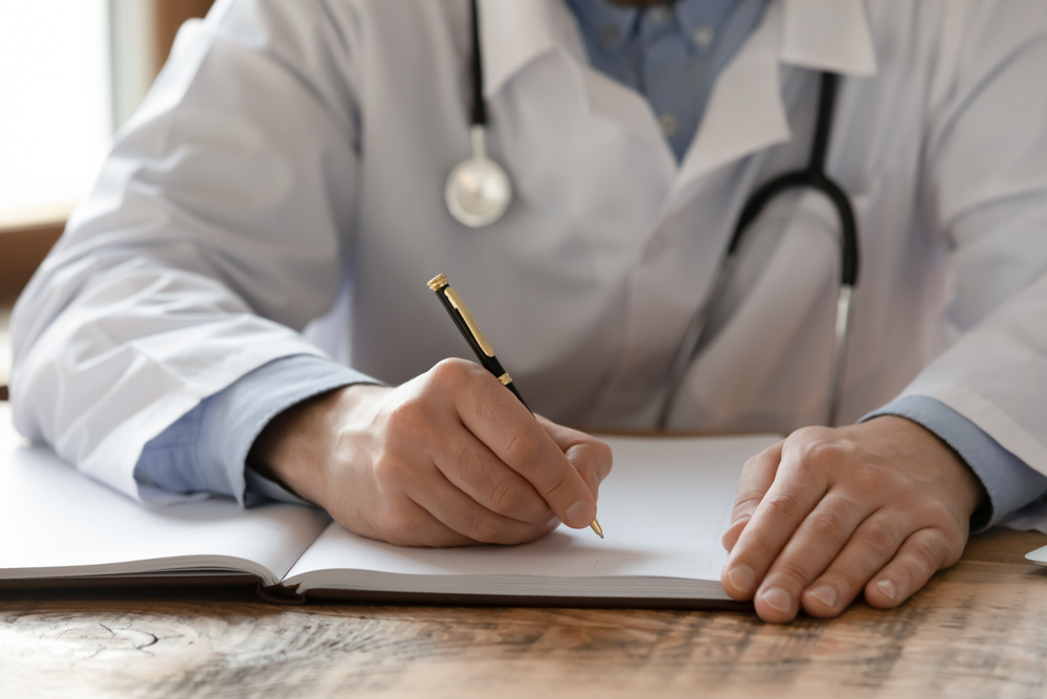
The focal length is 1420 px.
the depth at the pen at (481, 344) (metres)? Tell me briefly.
The pen at (481, 344) sits 0.587 meters from the camera.
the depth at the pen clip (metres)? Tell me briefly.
The pen clip sits 0.582 meters from the camera.
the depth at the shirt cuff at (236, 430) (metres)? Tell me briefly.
The shirt cuff at (236, 430) sits 0.642 meters from the camera.
